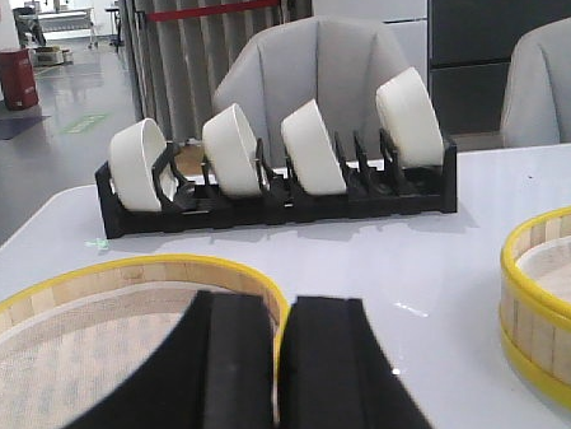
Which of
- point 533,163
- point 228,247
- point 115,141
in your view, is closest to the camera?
point 228,247

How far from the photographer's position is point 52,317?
1.566 ft

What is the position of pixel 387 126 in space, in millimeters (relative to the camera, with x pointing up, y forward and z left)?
(102, 720, -118)

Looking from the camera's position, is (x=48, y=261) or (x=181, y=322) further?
(x=48, y=261)

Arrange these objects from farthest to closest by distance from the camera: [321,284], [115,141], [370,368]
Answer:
[115,141] > [321,284] > [370,368]

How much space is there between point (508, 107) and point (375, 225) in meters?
0.455

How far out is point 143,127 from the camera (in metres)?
0.720

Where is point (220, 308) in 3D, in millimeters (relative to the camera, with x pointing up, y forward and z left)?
(-17, 110, 11)

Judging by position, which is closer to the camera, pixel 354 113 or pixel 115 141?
pixel 115 141

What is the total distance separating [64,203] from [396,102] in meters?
0.470

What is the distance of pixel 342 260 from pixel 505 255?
0.192 m

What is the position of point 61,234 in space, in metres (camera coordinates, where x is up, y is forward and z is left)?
(-0.024, 0.744, 0.267)

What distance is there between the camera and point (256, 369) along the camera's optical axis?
9.3 centimetres

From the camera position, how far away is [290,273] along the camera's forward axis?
0.602 meters

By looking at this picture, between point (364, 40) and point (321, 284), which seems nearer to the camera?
point (321, 284)

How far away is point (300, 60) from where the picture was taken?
1.561 m

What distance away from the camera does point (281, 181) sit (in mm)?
780

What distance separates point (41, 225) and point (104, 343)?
368 millimetres

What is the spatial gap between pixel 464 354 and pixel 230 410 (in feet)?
1.321

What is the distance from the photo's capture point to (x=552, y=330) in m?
0.386

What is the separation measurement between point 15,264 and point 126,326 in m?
0.259

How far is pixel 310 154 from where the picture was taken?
2.256ft

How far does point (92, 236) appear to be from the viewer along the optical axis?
73.2 centimetres
